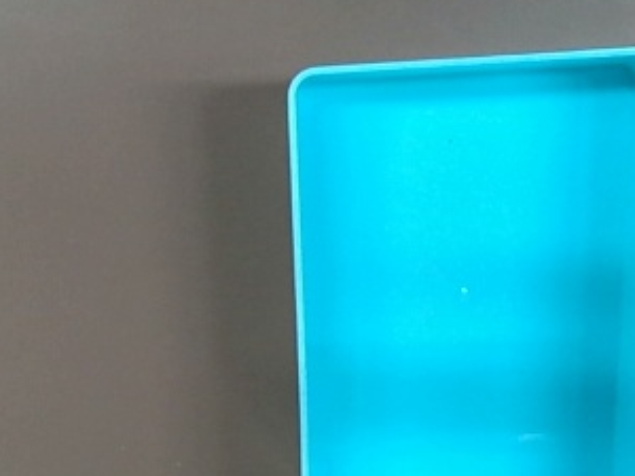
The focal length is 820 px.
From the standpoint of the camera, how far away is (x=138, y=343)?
569mm

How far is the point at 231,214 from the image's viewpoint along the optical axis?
0.557m

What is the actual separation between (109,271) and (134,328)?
4.5 cm

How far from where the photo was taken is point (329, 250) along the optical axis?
0.568 m

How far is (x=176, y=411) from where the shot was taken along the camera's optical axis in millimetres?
583

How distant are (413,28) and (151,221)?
0.214 meters

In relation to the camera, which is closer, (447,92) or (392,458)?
(447,92)

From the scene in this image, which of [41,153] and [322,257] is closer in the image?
[41,153]

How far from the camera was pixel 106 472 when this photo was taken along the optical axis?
587 millimetres

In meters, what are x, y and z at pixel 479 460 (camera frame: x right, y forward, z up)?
(0.114, 0.611, -0.160)

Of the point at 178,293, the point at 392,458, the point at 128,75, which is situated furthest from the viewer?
the point at 392,458

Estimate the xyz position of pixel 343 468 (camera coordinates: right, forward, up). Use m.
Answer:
(0.018, 0.604, -0.168)

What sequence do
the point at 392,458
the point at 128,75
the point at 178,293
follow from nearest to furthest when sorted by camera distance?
the point at 128,75 → the point at 178,293 → the point at 392,458

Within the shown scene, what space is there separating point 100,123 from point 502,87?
26.5cm

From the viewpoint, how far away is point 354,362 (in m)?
0.587

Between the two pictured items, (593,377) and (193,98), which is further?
(593,377)

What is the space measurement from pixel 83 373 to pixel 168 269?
9.9 centimetres

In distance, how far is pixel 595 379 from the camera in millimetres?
606

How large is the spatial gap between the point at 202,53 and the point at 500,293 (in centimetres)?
26.0

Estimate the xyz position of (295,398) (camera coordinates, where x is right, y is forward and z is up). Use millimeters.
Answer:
(-17, 590, -115)

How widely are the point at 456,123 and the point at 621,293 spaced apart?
16.5cm

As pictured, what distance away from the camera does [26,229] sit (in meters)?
0.543

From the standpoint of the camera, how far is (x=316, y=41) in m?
0.540
